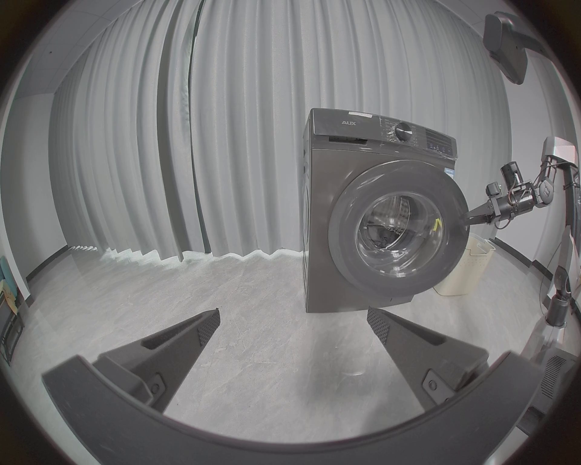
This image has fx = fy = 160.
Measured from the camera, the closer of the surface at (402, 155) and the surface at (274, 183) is the surface at (402, 155).
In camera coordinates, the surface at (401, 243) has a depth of 59.2 centimeters.
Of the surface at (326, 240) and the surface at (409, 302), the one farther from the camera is the surface at (409, 302).
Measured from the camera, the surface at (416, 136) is 37.6 centimeters away.
